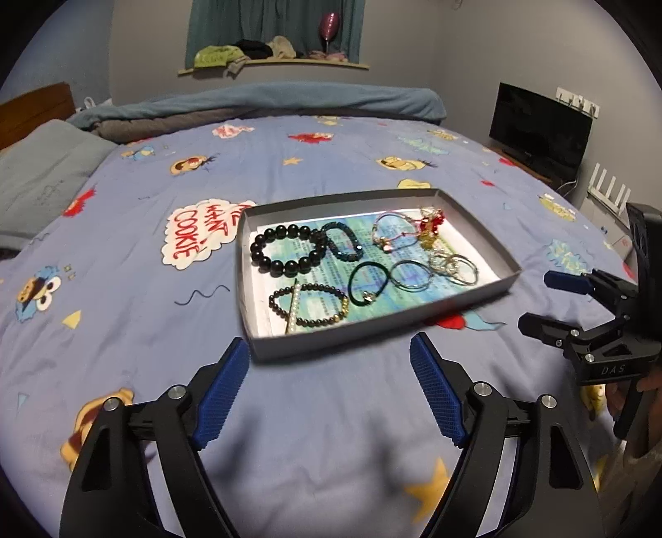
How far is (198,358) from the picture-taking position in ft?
0.606

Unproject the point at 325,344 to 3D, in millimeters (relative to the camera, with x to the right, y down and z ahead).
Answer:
(-5, 56, 196)

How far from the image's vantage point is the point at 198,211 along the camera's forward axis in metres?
0.338

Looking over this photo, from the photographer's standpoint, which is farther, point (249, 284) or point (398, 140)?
point (398, 140)

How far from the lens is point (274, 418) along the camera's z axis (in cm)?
15.7

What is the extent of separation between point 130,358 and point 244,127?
0.819 metres

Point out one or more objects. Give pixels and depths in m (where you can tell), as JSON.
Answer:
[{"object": "dark elastic hair tie", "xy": [368, 284]}, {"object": "blue cartoon-print bedsheet", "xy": [124, 331], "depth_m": 0.186}, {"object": "black large-bead bracelet", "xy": [286, 250]}]

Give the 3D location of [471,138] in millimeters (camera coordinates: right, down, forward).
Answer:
(1115, -1075, 1589)

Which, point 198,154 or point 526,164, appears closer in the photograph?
point 198,154

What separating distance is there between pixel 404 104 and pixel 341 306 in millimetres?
1171

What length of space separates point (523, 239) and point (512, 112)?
1486 mm

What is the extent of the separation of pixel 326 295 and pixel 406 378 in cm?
10.9

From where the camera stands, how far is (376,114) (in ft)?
3.250

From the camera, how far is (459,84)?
1.506 m

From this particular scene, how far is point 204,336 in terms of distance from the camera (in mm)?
200

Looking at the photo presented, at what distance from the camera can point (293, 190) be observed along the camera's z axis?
40.0cm

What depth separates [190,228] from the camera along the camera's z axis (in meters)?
0.307

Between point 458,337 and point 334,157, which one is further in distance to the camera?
point 334,157
